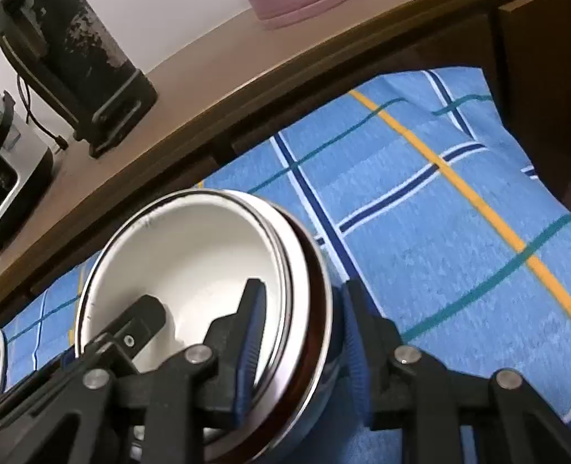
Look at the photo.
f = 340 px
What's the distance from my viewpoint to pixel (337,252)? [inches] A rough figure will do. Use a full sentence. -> Pixel (337,252) lies at roughly 8in from the camera.
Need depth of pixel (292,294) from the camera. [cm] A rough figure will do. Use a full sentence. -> Pixel (292,294) sits 10cm from the camera.
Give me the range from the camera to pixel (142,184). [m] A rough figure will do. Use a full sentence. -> Pixel (142,184) lies at roughly 0.32m from the camera.
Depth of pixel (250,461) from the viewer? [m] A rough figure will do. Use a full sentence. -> Looking through the camera, pixel (250,461) is about 0.08m away.
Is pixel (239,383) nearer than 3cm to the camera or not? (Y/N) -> N
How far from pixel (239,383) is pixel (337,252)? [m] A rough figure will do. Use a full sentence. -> The Euclidean distance from pixel (337,252) to pixel (239,383) measures 0.13m.
